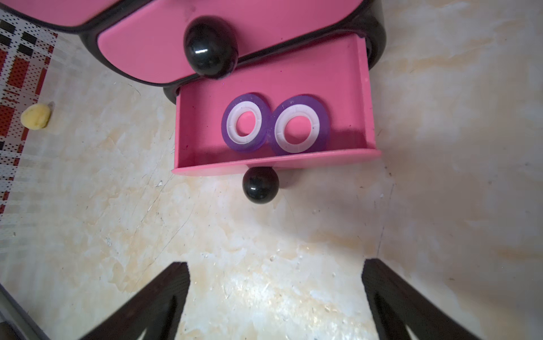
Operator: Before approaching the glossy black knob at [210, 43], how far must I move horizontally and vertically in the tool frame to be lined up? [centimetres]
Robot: Move the gripper 3.7 centimetres to the left and 9.8 centimetres up.
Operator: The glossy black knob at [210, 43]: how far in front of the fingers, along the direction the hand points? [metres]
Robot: Around 0.063 metres to go.
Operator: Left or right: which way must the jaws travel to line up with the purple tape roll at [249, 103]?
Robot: Left.
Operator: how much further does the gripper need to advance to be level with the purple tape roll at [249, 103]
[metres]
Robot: Around 0.130 metres to go.
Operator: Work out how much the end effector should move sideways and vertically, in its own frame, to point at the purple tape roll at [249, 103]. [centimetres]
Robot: The alignment correction needed for the purple tape roll at [249, 103] in the end effector's frame is 2.4 centimetres to the left and 5.7 centimetres up.
